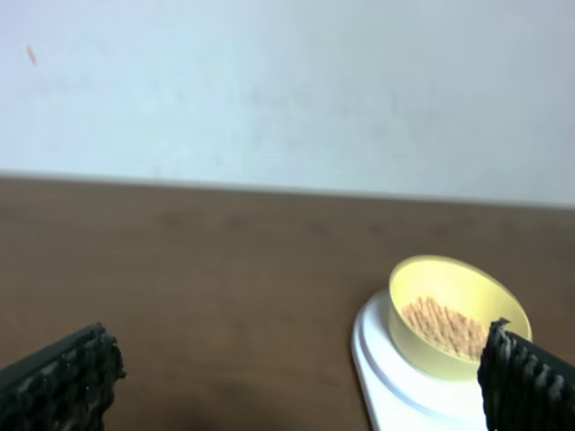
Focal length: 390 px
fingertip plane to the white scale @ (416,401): 13.7 cm.
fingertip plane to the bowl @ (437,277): 24.2 cm.
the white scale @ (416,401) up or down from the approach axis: Down.
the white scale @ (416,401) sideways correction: Right: 8.8 cm.
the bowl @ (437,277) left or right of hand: Right.
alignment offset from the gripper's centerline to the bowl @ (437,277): Right: 13.0 cm / down: 14.7 cm.
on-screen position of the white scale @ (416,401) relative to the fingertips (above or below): Below.
